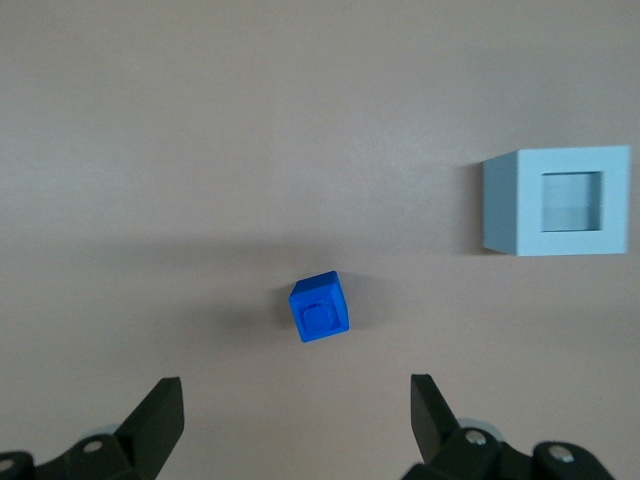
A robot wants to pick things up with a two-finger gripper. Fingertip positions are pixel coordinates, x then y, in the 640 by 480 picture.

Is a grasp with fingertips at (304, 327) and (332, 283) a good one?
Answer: No

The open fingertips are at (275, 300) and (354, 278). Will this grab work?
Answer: Yes

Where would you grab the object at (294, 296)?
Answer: [[286, 315], [354, 296]]

